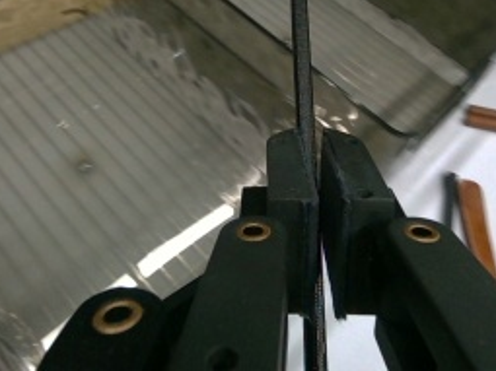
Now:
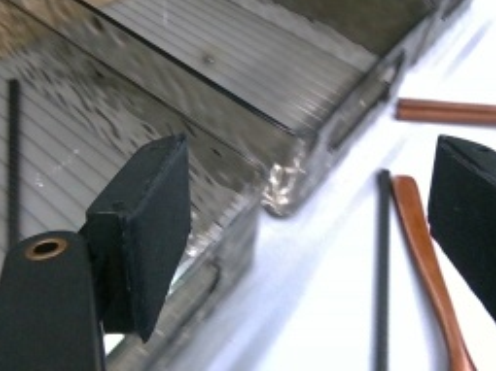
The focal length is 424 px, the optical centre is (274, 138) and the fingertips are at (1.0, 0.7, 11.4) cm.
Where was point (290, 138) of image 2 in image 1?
[395, 140]
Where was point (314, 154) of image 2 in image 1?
[400, 154]
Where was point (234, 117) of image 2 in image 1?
[339, 110]
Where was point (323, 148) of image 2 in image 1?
[410, 150]
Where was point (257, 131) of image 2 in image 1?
[361, 127]
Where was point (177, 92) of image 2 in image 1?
[277, 74]
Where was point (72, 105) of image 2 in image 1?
[165, 72]
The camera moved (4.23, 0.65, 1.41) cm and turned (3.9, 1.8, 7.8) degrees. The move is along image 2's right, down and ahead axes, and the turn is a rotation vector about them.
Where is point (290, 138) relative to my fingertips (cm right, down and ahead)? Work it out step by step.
In image 1: (395, 140)
Lens distortion: small
Corrected for the turn = (395, 140) rotated by (-3.9, -1.8, -7.8) degrees = (382, 153)
Disparity in x = 382 - 290 = 92 px
Pixels from centre = 382 - 274 = 108 px
Depth = (focal length · move right - pixels from centre · move ahead) / disparity = (424 · 4.23 - 108 · 1.41) / 92 = (1793.52 - 152.28) / 92 = 1641.24 / 92 = 17.8 cm
Right of the camera = (x - centre x) · depth / focal length = (290 - 274) · 17.8 / 424 = 0.7 cm
Down from the camera = (y - centre y) · depth / focal length = (138 - 138) · 17.8 / 424 = 0.0 cm
From the fingertips = (right, down, depth) - fingertips = (0.7, 0.0, 17.8) - (1.0, 0.7, 11.4) = (-0.3, -0.7, 6.4) cm
Between the fingers? no
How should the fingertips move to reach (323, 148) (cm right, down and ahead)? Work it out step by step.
In image 1: (410, 150)
Lens distortion: small
Corrected for the turn = (410, 150) rotated by (-3.9, -1.8, -7.8) degrees = (398, 161)
Disparity in x = 398 - 323 = 75 px
Pixels from centre = 398 - 274 = 124 px
Depth = (focal length · move right - pixels from centre · move ahead) / disparity = (424 · 4.23 - 124 · 1.41) / 75 = (1793.52 - 174.84) / 75 = 1618.68 / 75 = 21.6 cm
Right of the camera = (x - centre x) · depth / focal length = (323 - 274) · 21.6 / 424 = 2.5 cm
Down from the camera = (y - centre y) · depth / focal length = (148 - 138) · 21.6 / 424 = 0.5 cm
From the fingertips = (right, down, depth) - fingertips = (2.5, 0.5, 21.6) - (1.0, 0.7, 11.4) = (1.5, -0.2, 10.2) cm
Between the fingers? no
